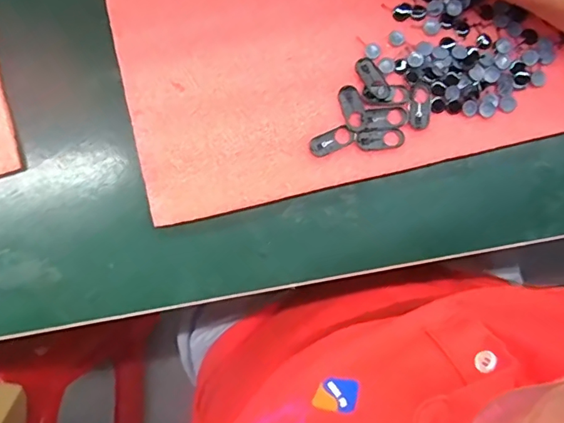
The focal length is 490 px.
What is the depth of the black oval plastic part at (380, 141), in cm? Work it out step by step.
Endpoints: (355, 142), (404, 137)
Physical size ≈ 3.3 cm
Size in the image = √((404 - 355)² + (142 - 137)²) = 49 px
Distance = focal length · physical size / size in the image = 490 · 3.3 / 49 = 33.0 cm
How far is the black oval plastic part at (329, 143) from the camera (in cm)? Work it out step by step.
Endpoints: (310, 151), (354, 131)
Physical size ≈ 3.2 cm
Size in the image = √((354 - 310)² + (151 - 131)²) = 48 px
Distance = focal length · physical size / size in the image = 490 · 3.2 / 48 = 32.7 cm
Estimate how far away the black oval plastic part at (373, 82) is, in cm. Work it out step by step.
Endpoints: (359, 59), (384, 101)
Physical size ≈ 3.2 cm
Size in the image = √((384 - 359)² + (101 - 59)²) = 49 px
Distance = focal length · physical size / size in the image = 490 · 3.2 / 49 = 32.0 cm
